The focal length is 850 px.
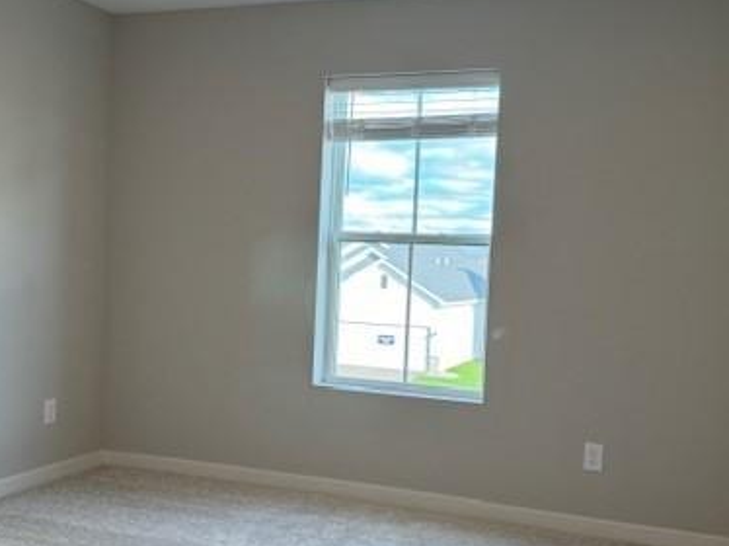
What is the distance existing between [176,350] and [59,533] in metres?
1.31

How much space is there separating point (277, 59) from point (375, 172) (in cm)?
78

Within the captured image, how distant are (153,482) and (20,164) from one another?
175 centimetres

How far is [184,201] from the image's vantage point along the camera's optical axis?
466 cm

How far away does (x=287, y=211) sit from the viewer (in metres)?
4.45

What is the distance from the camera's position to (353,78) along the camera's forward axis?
434 centimetres

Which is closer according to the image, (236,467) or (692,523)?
(692,523)

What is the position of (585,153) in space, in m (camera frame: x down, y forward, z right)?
(-0.54, 3.89, 1.01)

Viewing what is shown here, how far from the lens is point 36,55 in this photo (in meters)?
4.24

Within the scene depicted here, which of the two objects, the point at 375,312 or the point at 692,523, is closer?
the point at 692,523

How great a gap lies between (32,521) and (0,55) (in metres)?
2.16

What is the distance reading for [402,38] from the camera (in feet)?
13.8

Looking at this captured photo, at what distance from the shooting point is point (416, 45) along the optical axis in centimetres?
418

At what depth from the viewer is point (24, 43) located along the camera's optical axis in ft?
13.7

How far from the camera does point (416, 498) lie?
418 centimetres

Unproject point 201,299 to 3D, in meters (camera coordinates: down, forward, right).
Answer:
(0.15, 4.63, -0.89)

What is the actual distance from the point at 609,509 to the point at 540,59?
2.09m

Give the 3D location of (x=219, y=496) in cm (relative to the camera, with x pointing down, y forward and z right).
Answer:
(112, 423, -73)

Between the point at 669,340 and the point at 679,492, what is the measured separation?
67cm

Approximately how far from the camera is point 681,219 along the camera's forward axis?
12.2 ft

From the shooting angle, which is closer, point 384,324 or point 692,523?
point 692,523
